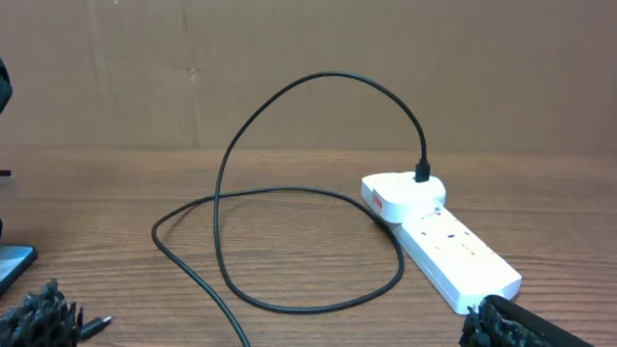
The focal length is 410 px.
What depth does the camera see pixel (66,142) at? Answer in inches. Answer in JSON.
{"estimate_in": 24.9}
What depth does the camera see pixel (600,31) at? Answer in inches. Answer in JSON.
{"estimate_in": 21.6}
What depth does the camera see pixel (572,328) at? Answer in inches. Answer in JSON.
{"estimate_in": 12.7}
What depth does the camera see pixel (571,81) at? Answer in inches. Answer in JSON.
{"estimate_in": 22.8}
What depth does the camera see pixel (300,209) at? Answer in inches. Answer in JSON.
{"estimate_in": 18.8}
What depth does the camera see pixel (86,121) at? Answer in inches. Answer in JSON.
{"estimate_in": 24.2}
